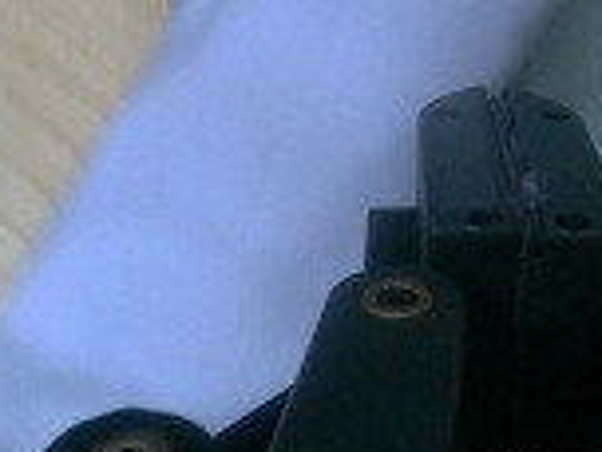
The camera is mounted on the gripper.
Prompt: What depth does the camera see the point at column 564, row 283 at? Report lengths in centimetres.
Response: 7.3 centimetres

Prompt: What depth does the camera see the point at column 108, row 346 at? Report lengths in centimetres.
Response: 10.7 centimetres

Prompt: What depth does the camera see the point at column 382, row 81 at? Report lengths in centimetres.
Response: 10.3 centimetres

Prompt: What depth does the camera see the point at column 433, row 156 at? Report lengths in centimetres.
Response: 8.5 centimetres

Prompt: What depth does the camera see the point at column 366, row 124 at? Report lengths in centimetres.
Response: 10.3 centimetres

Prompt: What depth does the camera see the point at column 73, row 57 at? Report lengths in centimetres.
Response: 17.6 centimetres

